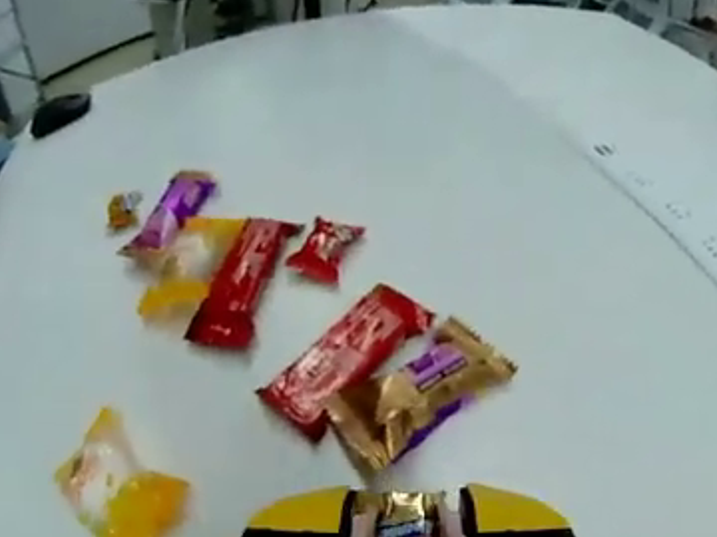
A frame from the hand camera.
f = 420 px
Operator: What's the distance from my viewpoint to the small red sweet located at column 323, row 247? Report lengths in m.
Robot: about 0.228 m
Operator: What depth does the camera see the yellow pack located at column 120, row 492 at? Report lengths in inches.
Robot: about 5.4 in
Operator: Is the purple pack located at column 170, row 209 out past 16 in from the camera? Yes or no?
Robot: no
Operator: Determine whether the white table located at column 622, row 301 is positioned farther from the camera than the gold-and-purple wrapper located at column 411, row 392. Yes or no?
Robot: yes
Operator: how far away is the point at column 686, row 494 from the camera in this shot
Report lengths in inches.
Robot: about 5.1 in
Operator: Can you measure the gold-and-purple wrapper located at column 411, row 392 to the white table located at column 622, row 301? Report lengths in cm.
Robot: about 14.1 cm
